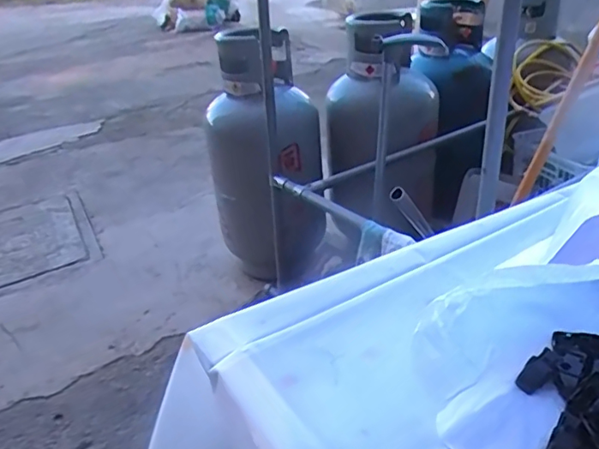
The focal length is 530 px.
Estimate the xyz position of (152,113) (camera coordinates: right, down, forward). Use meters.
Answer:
(-0.766, -0.580, 2.796)

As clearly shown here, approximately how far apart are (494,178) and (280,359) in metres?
0.44

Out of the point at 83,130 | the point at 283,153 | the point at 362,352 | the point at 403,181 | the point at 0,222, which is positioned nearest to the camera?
the point at 362,352

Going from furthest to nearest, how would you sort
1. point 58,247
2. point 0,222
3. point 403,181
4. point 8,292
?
point 0,222 → point 58,247 → point 8,292 → point 403,181

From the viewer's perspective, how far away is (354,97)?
138.4 centimetres

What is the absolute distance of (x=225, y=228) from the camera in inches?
56.65

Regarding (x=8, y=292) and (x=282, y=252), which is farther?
(x=8, y=292)

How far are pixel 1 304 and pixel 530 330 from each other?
60.74 inches

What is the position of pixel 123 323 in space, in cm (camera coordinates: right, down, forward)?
(-47.0, 26.5, 143.1)

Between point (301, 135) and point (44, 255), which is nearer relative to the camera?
point (301, 135)

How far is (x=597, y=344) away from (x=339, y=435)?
0.23 metres

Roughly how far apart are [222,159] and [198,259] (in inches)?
15.54

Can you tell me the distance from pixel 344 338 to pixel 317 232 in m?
0.96

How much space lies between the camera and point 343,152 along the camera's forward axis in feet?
4.68

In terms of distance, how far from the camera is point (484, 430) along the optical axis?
15.87 inches

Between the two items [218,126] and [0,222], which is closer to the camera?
[218,126]

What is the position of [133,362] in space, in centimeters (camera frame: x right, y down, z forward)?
(-40.3, 33.5, 129.6)

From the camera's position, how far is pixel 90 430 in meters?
1.13

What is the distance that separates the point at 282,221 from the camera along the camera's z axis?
4.449ft

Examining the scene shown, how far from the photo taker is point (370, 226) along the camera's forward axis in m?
1.00

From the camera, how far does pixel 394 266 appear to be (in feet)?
1.93

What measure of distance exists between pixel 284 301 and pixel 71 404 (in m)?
0.88

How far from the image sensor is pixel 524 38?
1.60m
